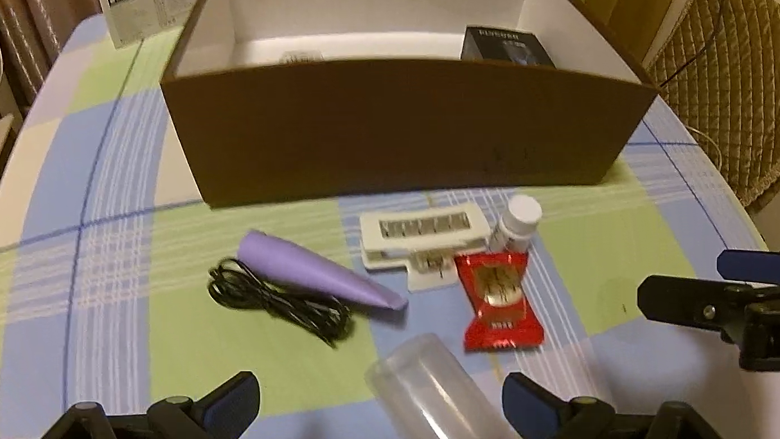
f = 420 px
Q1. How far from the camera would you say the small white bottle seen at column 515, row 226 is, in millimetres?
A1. 263 millimetres

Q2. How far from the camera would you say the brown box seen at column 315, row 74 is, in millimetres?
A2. 212 millimetres

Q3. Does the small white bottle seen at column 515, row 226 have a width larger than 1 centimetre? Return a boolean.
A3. true

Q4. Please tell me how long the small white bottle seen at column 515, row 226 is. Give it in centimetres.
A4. 3.9 centimetres

